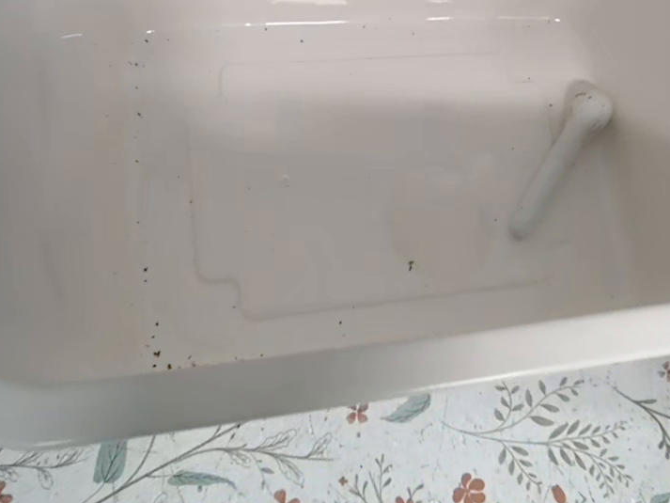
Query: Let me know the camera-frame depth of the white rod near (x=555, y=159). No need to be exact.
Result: 36 centimetres
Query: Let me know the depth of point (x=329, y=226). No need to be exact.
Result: 34 centimetres
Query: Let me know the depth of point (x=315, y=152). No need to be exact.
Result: 35 centimetres
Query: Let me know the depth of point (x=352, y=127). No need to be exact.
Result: 36 centimetres
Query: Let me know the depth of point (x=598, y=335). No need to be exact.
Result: 17 centimetres
